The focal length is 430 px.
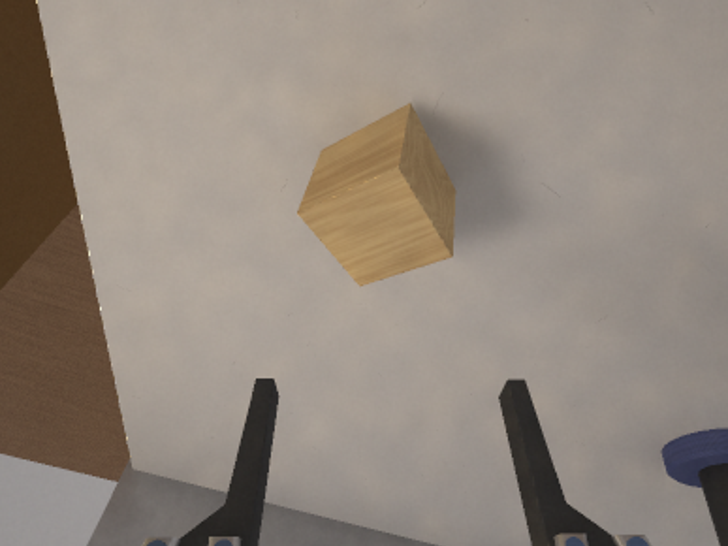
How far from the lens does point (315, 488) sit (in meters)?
0.622

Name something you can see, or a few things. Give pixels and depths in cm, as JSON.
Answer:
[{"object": "cube", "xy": [382, 200], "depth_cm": 16.9}]

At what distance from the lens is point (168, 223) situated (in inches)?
10.45

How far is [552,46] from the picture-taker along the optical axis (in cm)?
16.8

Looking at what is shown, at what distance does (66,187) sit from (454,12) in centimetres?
101.5

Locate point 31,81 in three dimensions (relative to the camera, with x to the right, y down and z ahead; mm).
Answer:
(-535, -298, 749)

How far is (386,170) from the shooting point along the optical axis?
0.530 ft

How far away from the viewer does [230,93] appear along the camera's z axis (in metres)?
0.202

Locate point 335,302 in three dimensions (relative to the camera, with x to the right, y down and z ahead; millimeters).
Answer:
(-19, 23, 294)

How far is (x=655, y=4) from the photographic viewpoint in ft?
0.507

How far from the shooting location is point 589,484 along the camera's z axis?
45.6cm

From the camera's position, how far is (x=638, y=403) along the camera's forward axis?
0.325m
